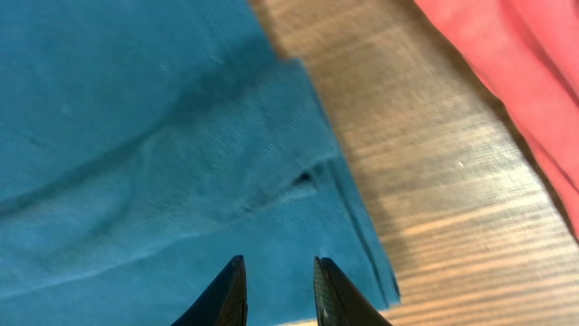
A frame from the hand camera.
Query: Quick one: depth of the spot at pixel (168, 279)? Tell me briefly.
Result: 0.169 meters from the camera.
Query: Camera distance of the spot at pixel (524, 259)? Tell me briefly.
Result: That's 0.145 meters.
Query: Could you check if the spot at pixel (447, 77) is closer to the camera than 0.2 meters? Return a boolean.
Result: true
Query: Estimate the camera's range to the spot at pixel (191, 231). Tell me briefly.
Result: I'd estimate 0.149 meters.
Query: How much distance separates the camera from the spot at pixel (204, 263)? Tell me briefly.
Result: Its depth is about 0.163 meters.
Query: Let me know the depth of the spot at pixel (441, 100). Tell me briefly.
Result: Around 0.121 meters.
